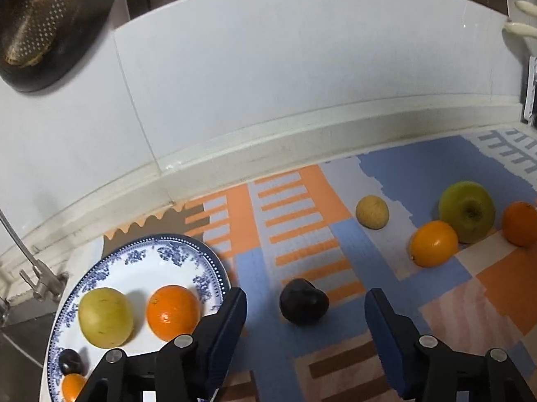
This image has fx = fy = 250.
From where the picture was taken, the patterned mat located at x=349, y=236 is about 20.5 centimetres away.
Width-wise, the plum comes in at 2.9 centimetres.
